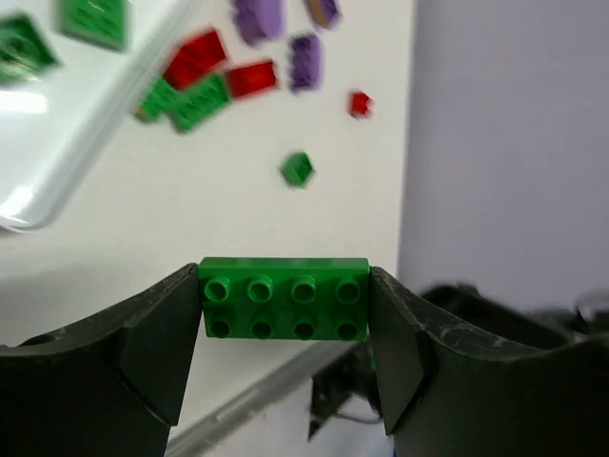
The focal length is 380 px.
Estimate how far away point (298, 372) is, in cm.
56.1
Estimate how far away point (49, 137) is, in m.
0.248
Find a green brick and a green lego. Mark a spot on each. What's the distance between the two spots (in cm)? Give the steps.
Green brick: at (278, 299), depth: about 13.7 cm
Green lego: at (96, 21), depth: about 25.3 cm
Difference across the image: about 21.3 cm
Depth difference = 25.3 - 13.7 = 11.6 cm
Straight-line distance = sqrt(difference across the image^2 + depth difference^2) = sqrt(21.3^2 + 11.6^2) = 24.3 cm
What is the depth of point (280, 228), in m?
0.493
